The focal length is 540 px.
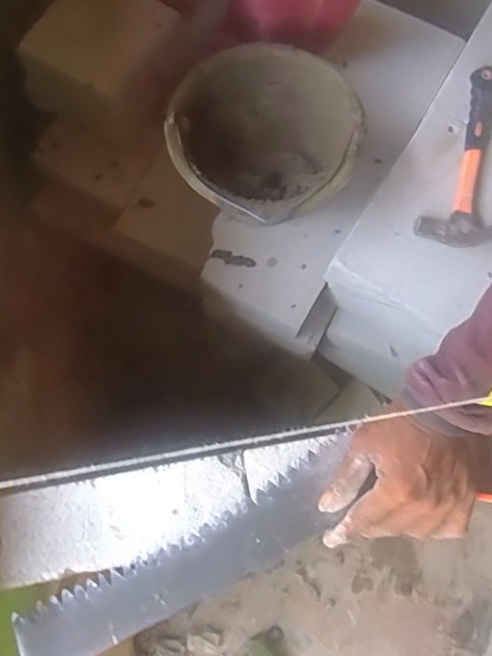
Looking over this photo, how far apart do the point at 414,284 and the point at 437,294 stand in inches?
1.27

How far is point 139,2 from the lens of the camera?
83.4 centimetres

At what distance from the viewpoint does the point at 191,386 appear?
1579 millimetres

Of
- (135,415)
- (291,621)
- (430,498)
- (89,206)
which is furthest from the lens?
(291,621)

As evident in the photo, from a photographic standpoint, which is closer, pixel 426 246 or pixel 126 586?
pixel 126 586

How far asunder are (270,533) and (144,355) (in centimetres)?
115.8

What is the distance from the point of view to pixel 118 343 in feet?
5.04

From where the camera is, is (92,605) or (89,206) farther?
(89,206)

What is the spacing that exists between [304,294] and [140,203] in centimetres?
34.5

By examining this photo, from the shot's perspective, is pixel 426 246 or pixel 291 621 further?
pixel 291 621

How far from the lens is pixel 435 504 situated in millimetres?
431

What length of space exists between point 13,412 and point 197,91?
565mm

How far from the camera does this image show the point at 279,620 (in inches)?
64.57

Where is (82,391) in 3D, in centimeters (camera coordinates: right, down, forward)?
(-41.5, 15.9, 136.2)

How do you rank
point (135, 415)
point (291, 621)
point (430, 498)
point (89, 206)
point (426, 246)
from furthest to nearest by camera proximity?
point (291, 621), point (135, 415), point (89, 206), point (426, 246), point (430, 498)

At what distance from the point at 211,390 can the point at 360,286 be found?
0.91 m

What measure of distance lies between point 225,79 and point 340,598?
1.52 metres

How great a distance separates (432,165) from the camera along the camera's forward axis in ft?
2.59

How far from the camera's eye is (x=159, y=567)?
0.45 metres

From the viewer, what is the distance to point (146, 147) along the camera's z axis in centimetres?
94.8

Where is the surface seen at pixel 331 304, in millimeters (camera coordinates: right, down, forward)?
(138, -40, 883)

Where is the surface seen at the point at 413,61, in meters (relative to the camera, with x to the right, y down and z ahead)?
(0.293, -0.470, 0.937)

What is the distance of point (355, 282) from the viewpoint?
2.506ft
